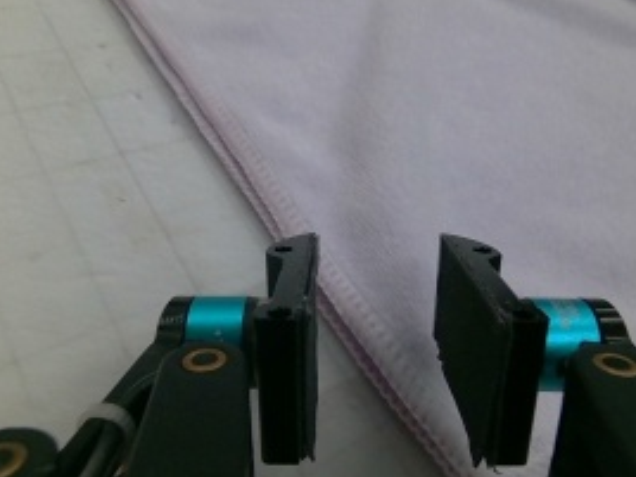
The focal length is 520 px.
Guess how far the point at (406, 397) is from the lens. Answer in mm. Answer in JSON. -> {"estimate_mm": 101}
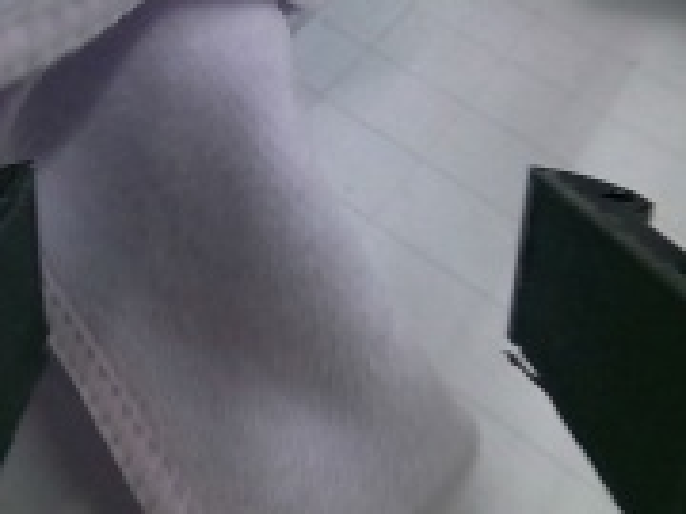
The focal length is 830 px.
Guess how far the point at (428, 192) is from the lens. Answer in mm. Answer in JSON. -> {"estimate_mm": 164}
